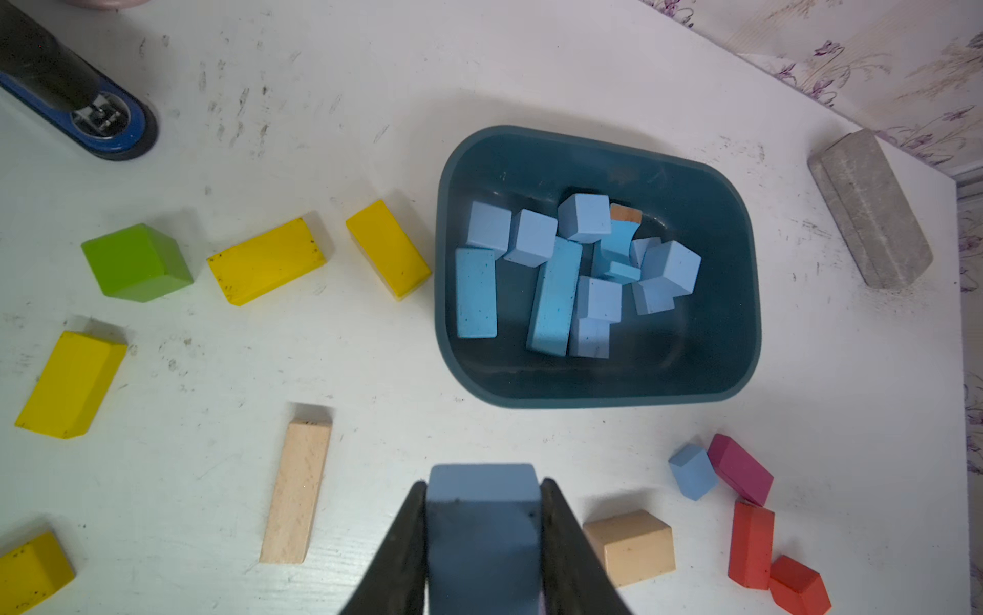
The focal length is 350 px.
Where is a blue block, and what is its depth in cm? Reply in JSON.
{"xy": [548, 338], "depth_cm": 26.4}
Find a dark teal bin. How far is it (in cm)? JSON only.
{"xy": [684, 355], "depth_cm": 30.7}
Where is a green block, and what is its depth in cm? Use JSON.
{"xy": [134, 259], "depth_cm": 18.8}
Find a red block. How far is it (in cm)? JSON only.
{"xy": [752, 534], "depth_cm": 29.8}
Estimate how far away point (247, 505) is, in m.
0.214
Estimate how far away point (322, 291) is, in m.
0.239
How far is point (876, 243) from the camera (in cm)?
37.1
